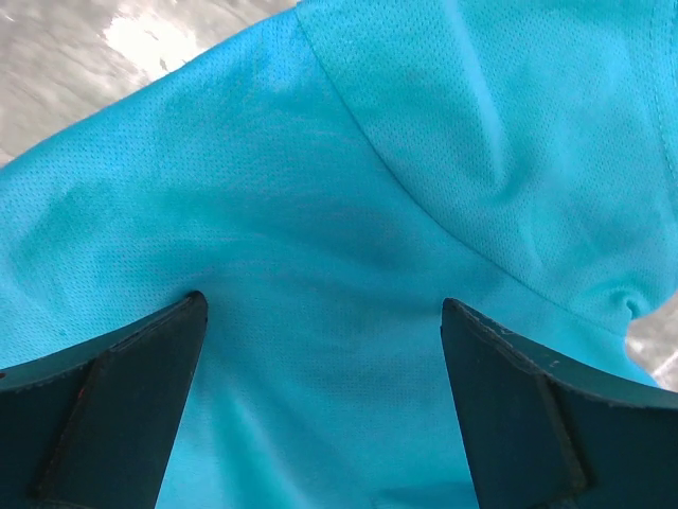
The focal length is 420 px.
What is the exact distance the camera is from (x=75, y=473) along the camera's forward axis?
0.078 metres

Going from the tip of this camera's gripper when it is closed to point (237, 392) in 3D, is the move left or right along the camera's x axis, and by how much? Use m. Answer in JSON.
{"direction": "left", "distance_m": 0.033}

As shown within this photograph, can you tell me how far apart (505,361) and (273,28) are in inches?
4.50

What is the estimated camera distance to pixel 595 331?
174 mm

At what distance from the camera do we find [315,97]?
0.439 ft

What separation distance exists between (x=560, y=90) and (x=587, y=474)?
5.03 inches

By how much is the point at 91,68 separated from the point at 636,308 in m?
0.223

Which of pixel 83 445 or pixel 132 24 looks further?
pixel 132 24

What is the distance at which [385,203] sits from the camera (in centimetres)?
14.7

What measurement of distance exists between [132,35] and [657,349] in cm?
24.0

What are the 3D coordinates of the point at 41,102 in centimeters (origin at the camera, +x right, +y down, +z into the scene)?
(-9.0, -4.7, 12.5)

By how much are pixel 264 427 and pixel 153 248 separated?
0.274 ft

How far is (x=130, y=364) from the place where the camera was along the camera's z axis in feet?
0.322

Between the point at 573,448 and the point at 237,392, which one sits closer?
the point at 573,448

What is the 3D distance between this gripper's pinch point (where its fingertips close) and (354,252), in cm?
2.3

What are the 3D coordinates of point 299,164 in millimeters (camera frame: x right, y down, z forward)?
(-13, -31, 138)

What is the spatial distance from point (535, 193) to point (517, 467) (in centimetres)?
10.2

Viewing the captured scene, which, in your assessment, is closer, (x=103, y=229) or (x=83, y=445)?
(x=83, y=445)

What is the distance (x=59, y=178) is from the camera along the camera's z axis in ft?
0.424

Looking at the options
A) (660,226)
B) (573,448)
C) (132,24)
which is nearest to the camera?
(573,448)

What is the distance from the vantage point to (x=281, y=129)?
0.135m

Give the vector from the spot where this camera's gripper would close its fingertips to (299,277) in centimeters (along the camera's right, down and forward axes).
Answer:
(-0.8, -1.0, 0.2)

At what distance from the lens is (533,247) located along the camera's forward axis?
160 millimetres

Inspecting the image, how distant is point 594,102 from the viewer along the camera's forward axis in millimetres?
146

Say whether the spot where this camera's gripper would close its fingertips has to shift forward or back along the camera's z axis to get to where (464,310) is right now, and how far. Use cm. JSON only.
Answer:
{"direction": "back", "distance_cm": 2.2}

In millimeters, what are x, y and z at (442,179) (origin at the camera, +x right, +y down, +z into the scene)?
(37, -27, 146)

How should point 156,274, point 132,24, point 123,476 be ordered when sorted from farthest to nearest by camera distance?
point 156,274 → point 132,24 → point 123,476
